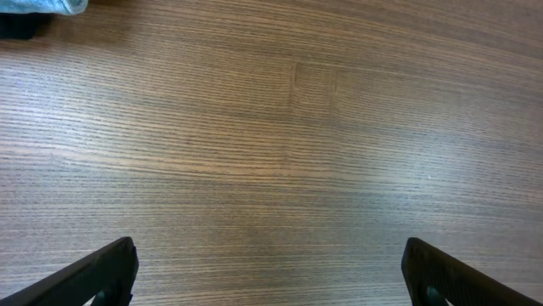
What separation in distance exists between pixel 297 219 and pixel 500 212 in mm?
215

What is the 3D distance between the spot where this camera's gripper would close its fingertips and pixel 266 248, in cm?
13.0

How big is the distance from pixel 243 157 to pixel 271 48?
3.56 inches

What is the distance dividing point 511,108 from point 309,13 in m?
0.232

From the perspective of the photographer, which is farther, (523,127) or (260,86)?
(523,127)

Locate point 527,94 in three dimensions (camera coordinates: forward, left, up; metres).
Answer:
(0.285, -0.267, 0.062)

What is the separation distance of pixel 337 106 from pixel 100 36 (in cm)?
18.7

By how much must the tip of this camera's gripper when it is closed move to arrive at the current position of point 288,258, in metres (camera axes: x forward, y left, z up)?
(0.127, -0.014, -0.051)

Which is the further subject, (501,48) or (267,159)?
(501,48)

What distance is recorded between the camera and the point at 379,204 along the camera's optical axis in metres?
0.242

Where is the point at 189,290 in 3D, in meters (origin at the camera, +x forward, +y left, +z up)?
(0.204, 0.061, -0.102)

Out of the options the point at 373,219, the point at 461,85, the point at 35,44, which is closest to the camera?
the point at 35,44

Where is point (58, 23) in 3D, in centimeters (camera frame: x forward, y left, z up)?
(18.7, 14.7, 8.9)

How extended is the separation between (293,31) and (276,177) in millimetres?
120

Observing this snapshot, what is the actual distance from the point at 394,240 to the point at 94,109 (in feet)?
0.864

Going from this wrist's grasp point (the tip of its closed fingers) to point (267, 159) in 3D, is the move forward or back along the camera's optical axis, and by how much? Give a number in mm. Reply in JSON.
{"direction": "forward", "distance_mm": 124}

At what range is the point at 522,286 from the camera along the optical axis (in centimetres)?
27.9

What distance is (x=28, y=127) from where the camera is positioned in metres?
0.182

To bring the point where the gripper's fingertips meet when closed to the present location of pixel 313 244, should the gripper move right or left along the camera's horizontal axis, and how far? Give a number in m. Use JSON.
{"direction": "right", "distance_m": 0.035}

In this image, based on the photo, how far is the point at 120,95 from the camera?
19.5 centimetres

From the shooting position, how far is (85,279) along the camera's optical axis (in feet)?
0.229

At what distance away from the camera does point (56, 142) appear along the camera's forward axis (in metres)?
0.186

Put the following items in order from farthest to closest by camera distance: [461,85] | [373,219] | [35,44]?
[461,85] > [373,219] > [35,44]

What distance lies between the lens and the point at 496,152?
274mm

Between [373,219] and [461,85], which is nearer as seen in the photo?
[373,219]

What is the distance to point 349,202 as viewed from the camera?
0.235 metres

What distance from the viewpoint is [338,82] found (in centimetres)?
23.5
